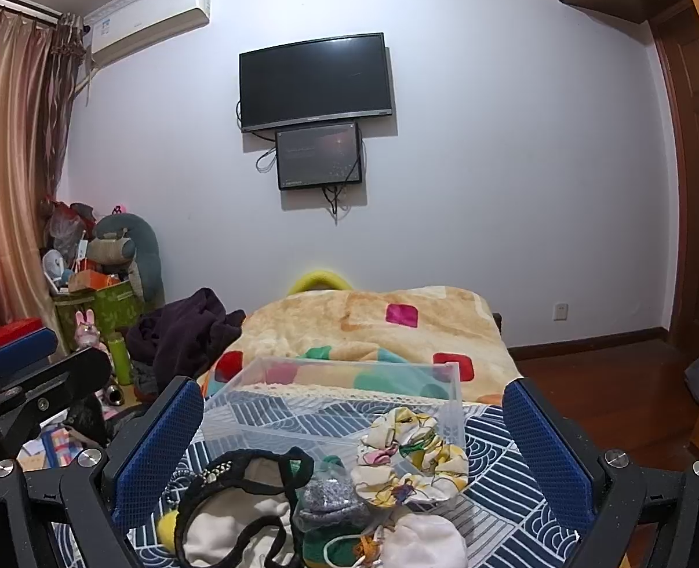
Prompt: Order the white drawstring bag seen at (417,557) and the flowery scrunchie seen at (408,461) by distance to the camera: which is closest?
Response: the white drawstring bag

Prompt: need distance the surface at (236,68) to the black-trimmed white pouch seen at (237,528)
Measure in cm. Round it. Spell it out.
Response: one hundred ninety-one centimetres

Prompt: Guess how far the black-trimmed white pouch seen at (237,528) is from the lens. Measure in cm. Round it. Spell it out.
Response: twenty-one centimetres

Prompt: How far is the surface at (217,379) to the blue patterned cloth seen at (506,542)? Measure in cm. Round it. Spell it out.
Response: seventy-three centimetres

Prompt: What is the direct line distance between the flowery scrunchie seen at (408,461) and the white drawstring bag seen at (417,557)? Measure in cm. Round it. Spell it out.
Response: nine centimetres

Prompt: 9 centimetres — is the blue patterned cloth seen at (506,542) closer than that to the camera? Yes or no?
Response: no

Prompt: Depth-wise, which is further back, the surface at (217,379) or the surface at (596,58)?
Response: the surface at (596,58)

